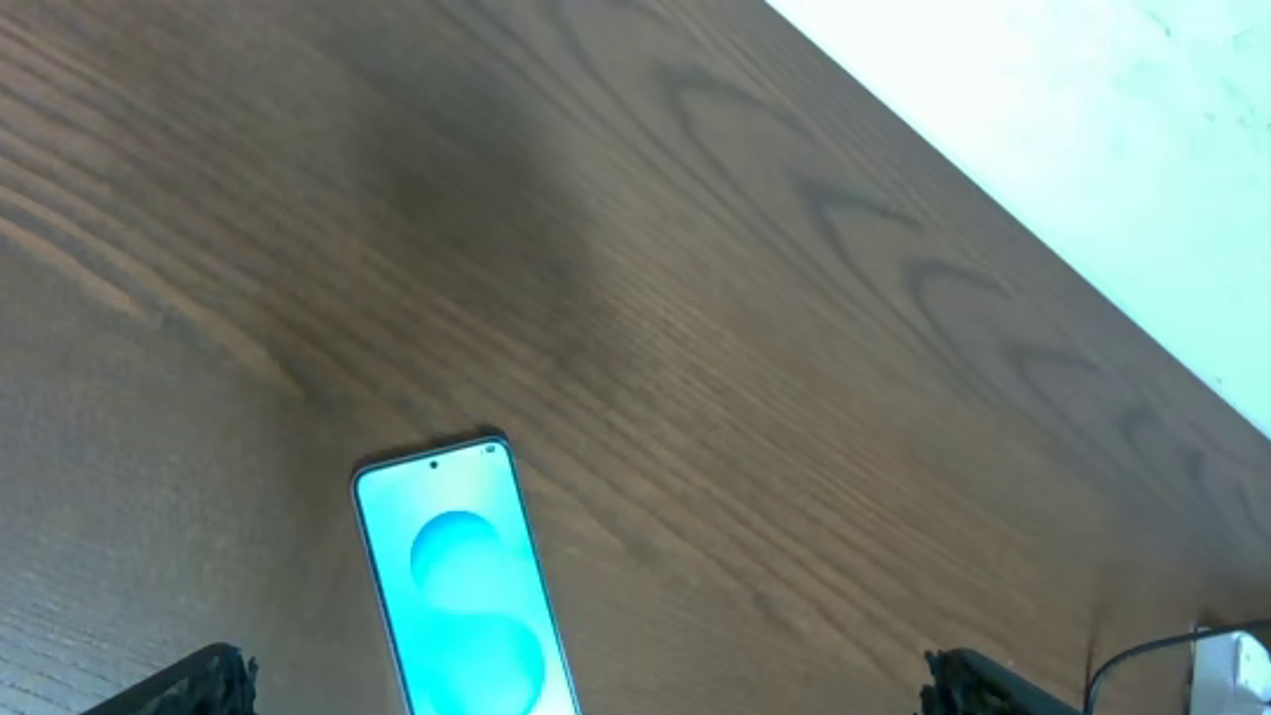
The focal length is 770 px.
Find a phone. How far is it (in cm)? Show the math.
Pixel: (467, 610)
Endpoints: (391, 647), (550, 606)
Apparent span = sqrt((550 - 391)^2 + (647 - 606)^2) = 164 px
Real span ≈ 6.9 cm
Distance from the camera = focal length * real span / apparent span = 770 * 6.9 / 164 = 32.4 cm
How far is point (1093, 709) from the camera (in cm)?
50.7
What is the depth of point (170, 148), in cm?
29.8
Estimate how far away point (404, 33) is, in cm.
35.3
